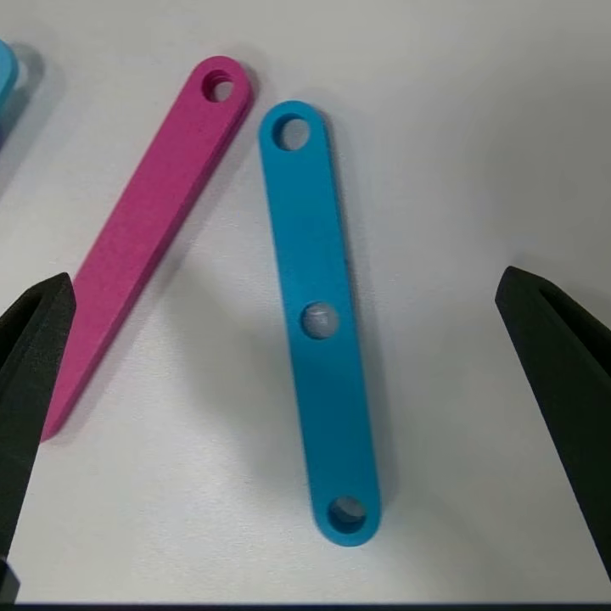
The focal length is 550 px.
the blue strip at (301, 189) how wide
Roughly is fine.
2 centimetres
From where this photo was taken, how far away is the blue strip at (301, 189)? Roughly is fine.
15 centimetres
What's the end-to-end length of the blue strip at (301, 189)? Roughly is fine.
12 centimetres
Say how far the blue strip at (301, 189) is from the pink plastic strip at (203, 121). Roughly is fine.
3 centimetres
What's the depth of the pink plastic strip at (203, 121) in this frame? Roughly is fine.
15 centimetres
